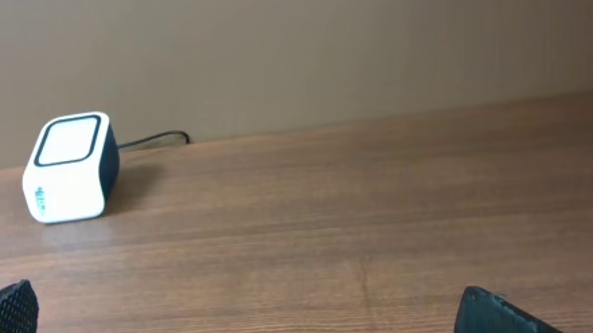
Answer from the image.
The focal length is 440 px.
Is the surface at 572,223 in excess of 30 centimetres from the lens? Reply YES or NO.
=> YES
Is the surface at 100,69 in excess of 100 centimetres from the lens? Reply YES or NO.
=> NO
Is the surface at 550,255 in excess of 20 centimetres from the lens? Reply YES or NO.
=> YES
Is the surface at 41,239 in excess of 100 centimetres from the lens? Reply YES or NO.
=> NO
Is the surface at 219,292 in excess of 50 centimetres from the lens? Reply YES or NO.
=> NO
